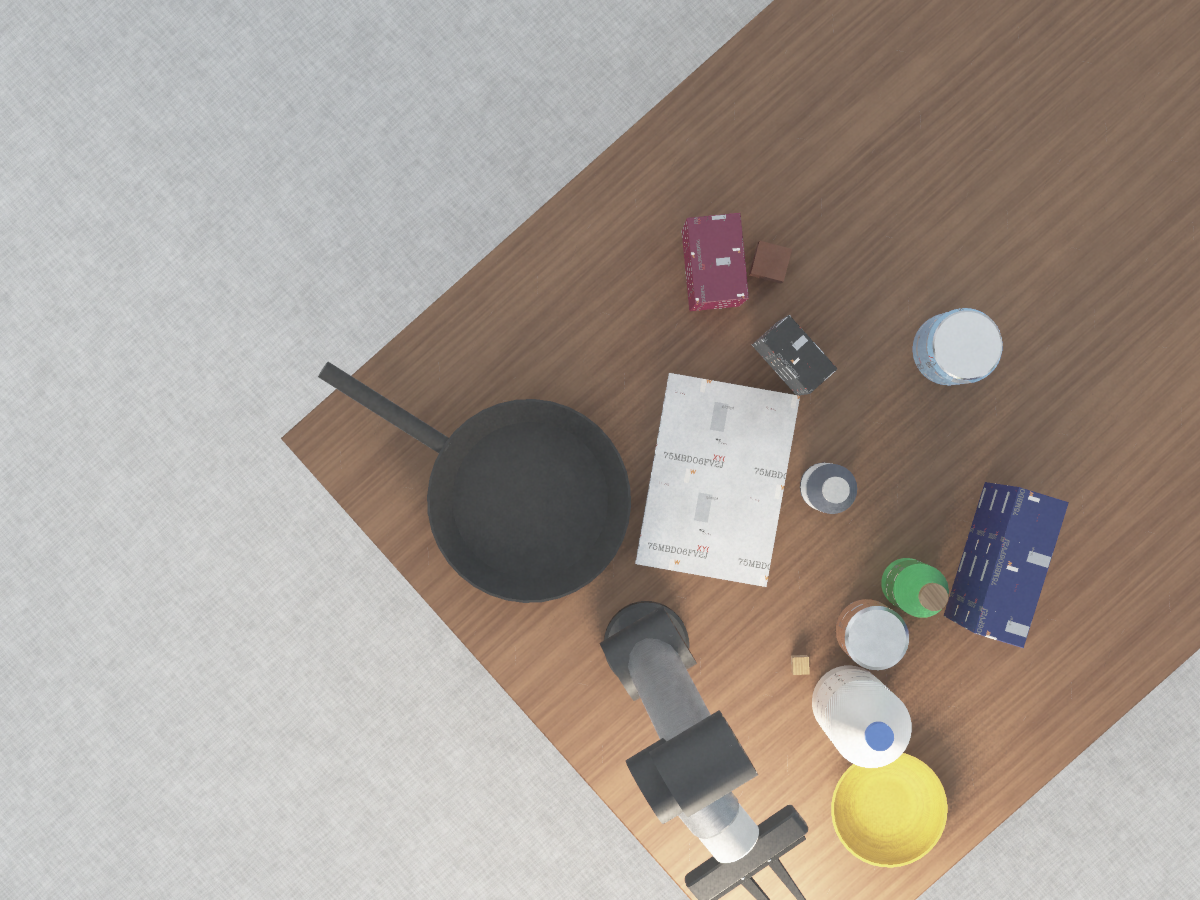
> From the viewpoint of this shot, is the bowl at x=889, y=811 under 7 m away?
Yes.
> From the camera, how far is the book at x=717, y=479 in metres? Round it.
Approximately 2.7 m.
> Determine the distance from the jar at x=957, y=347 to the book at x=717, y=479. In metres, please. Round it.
Approximately 0.3 m.
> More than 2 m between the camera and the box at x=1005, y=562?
Yes.
